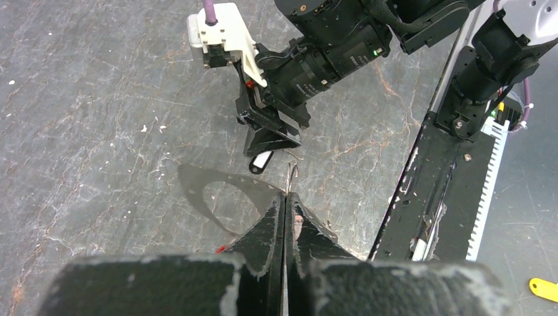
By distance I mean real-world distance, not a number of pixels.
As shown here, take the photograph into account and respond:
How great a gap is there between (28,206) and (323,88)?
1.241 feet

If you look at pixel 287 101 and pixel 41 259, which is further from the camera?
pixel 41 259

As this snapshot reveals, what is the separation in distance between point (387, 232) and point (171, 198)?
0.286 metres

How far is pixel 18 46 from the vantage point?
18.69 inches

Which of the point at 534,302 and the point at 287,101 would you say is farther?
the point at 534,302

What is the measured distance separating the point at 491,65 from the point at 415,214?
9.21 inches

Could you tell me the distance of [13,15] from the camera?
0.498 metres

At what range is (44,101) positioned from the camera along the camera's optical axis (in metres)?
0.441

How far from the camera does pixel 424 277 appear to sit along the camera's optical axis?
3.2 centimetres

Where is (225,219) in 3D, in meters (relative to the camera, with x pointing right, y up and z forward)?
(-0.067, -0.078, 0.395)

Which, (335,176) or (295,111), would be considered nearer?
(295,111)

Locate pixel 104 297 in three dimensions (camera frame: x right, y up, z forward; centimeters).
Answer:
(-1.8, -1.4, 3.2)

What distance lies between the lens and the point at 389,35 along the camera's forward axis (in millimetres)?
274

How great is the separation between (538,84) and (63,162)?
77.4 cm

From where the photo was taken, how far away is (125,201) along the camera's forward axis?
0.394 meters

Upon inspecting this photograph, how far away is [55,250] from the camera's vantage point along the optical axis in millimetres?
363

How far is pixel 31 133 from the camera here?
1.376ft
